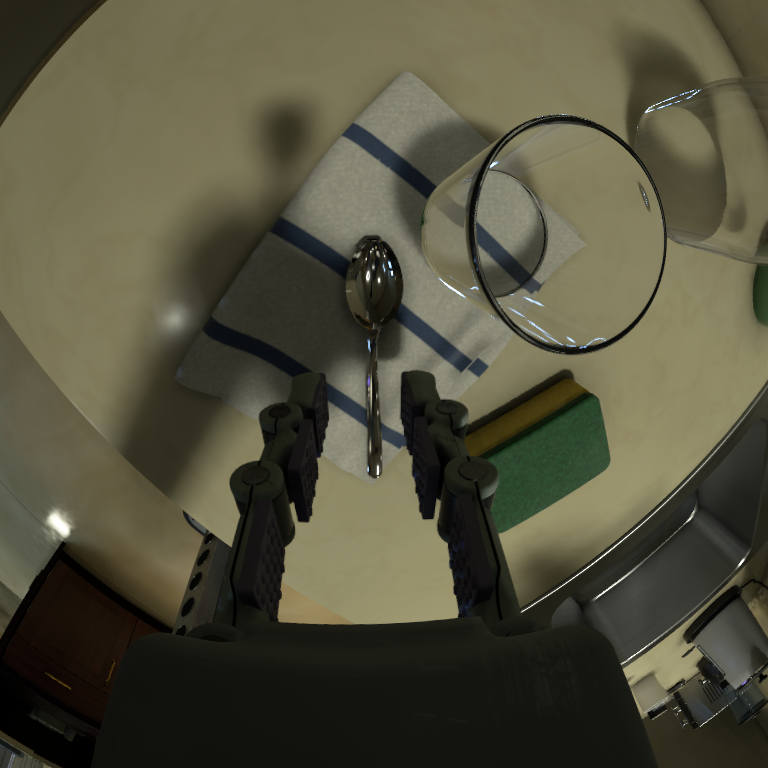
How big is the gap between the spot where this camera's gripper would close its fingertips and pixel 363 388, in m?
0.07

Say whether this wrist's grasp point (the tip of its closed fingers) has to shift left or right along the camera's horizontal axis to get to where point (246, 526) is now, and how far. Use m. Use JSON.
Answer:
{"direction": "left", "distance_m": 0.024}

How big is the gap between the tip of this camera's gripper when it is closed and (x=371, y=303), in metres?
0.07

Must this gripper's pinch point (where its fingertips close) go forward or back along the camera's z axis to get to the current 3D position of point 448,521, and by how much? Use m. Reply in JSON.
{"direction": "back", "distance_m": 0.042}

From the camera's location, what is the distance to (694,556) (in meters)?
0.54

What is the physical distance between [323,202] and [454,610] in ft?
1.13

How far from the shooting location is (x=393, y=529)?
9.93 inches

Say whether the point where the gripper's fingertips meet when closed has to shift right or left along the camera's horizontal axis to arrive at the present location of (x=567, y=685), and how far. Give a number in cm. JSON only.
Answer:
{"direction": "right", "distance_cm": 3.1}

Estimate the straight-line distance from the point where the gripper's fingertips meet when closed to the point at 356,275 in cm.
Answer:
8.1

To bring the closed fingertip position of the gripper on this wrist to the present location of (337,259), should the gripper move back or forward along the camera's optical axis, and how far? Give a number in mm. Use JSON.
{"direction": "forward", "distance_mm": 41}

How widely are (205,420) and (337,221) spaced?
13.6cm

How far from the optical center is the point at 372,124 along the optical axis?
152 millimetres

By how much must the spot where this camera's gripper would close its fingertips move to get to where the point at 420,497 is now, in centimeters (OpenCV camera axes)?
(1.8, 2.0, -3.2)

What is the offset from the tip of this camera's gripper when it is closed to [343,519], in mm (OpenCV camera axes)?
(-20, 79, 104)

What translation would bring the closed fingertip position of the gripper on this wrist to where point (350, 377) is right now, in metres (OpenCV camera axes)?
(-0.011, -0.017, 0.065)

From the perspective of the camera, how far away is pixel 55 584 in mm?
1113

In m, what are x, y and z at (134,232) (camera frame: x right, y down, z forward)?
(-0.136, -0.082, 0.161)

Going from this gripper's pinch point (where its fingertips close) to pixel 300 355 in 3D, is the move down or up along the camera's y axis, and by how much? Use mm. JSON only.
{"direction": "up", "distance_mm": 29}

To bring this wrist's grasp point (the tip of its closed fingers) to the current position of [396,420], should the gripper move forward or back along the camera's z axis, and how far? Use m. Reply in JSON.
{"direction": "forward", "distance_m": 0.074}

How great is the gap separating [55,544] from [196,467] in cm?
209.5
